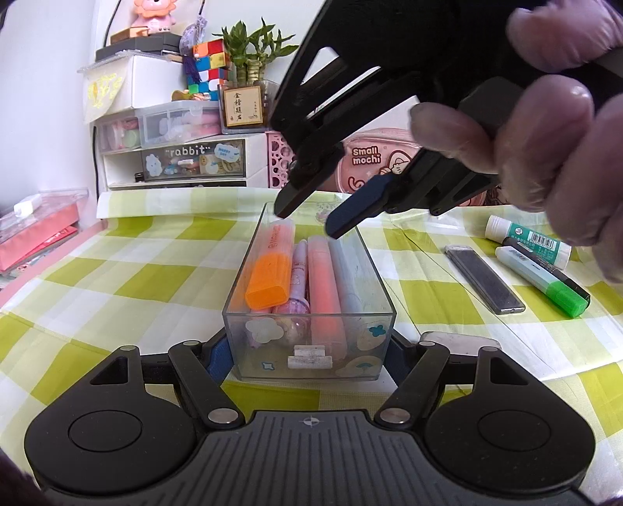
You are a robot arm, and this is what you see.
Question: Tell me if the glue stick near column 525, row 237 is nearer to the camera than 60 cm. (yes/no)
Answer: Yes

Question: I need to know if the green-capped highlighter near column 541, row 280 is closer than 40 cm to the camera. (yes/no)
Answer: Yes

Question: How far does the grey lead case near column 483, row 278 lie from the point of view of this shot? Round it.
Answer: The depth is 22 cm.

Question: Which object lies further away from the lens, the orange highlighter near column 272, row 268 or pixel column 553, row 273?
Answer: Pixel column 553, row 273 is further away.

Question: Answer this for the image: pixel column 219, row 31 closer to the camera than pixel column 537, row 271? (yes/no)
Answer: No

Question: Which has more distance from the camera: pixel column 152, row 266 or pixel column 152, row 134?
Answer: Pixel column 152, row 134 is more distant.

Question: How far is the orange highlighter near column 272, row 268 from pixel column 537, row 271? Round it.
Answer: I'd say 24 cm.

